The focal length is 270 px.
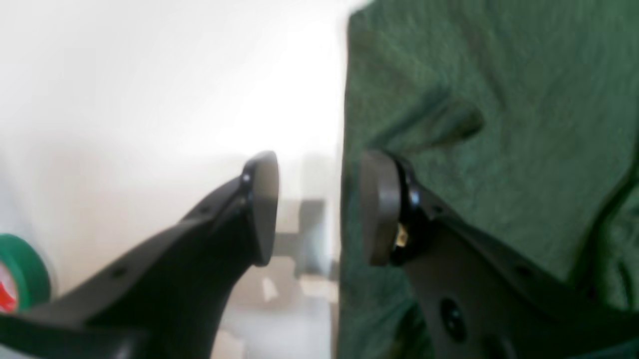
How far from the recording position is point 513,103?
13.5 centimetres

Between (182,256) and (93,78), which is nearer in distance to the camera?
(182,256)

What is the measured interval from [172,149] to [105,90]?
1.72 inches

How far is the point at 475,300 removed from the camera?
0.209 ft

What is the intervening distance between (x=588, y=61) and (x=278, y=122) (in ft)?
0.52

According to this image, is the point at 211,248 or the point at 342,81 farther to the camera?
the point at 342,81

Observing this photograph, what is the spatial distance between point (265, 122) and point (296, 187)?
3.6 cm

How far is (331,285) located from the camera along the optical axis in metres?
0.15

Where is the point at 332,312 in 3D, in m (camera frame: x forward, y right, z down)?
(0.150, 0.004, 0.072)

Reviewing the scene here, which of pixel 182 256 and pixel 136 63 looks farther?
pixel 136 63

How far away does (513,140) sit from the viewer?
0.14 metres

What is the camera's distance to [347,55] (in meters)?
0.13

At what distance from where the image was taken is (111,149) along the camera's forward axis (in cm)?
13.9

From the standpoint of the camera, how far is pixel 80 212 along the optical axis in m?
0.14

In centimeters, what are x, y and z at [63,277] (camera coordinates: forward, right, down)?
(15.1, -14.8, 5.4)

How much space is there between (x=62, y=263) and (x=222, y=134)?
0.389 feet

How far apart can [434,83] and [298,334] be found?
0.15 metres

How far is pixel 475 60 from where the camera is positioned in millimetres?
132

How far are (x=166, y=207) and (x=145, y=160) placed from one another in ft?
0.09

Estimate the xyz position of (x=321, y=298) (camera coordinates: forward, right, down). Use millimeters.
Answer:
(149, -2, 64)

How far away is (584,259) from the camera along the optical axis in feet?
0.47
